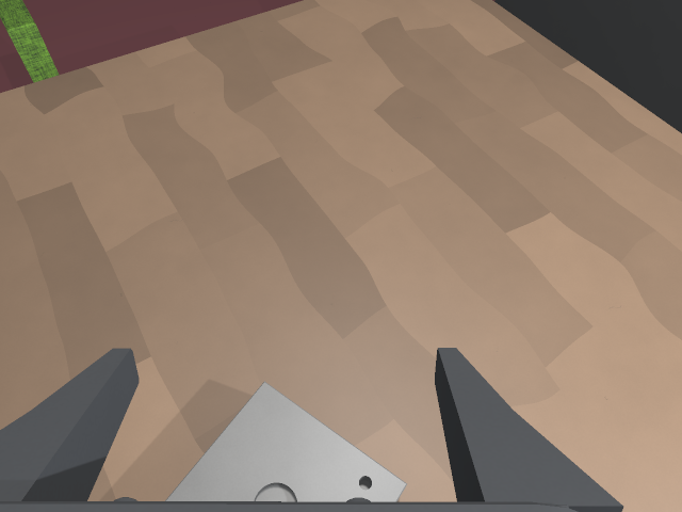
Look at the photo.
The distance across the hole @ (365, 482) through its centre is 0.6 centimetres.
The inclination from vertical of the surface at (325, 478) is 90°.
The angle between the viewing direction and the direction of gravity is 35°.
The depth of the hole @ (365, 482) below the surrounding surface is 0.8 centimetres.
